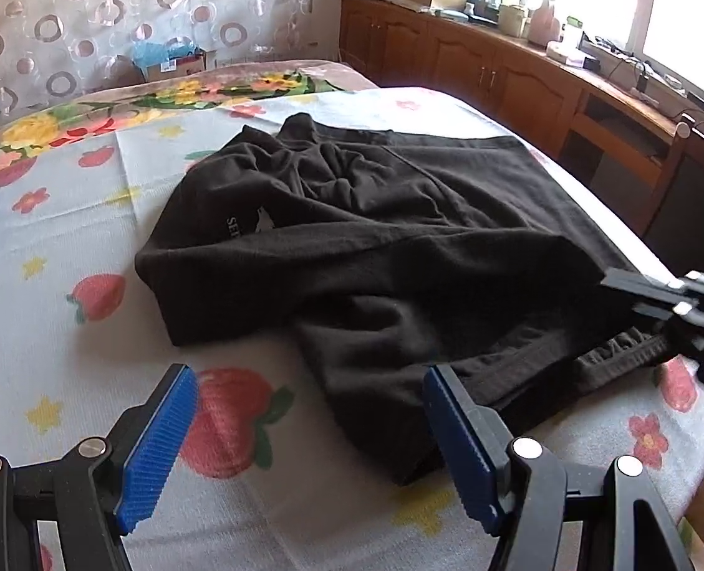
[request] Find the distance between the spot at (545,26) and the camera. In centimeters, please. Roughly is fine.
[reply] It's roughly 117cm from the lens.
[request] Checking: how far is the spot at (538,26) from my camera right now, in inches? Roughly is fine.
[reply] Its depth is about 47in.
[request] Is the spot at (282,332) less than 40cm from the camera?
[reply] yes
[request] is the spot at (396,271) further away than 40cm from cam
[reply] no
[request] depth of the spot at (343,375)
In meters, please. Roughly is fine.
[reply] Somewhere near 0.14m.
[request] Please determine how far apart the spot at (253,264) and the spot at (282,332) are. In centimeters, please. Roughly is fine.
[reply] Around 3cm.
